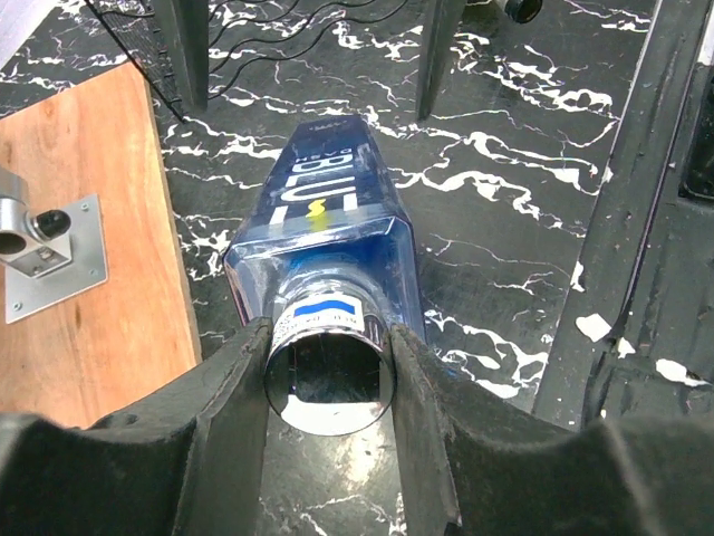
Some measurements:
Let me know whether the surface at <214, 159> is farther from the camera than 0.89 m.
no

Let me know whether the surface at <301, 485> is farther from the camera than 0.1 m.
yes

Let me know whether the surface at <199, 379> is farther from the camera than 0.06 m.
yes

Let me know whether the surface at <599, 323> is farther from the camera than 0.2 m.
yes

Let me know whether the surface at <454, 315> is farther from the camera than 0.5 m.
no

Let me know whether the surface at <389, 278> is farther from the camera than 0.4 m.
no

